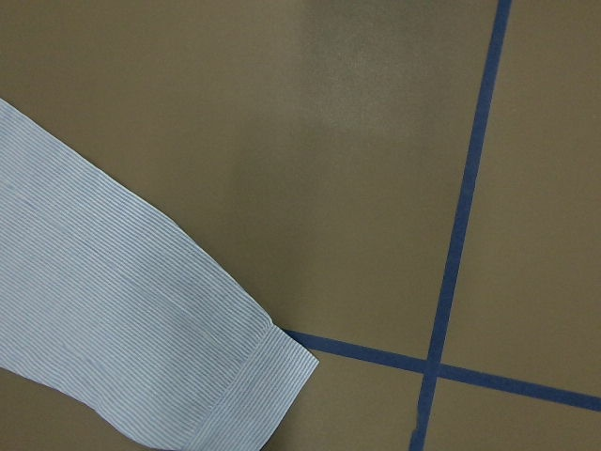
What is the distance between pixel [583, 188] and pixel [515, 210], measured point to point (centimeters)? Roughly 5.4cm in a straight line.
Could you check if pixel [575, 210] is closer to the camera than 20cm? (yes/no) no
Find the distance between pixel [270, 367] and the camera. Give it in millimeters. Its depth is about 310mm.
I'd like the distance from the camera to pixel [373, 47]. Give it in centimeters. 32.8cm or so.
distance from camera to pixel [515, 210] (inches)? Around 12.5in.
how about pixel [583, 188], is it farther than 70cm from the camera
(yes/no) no
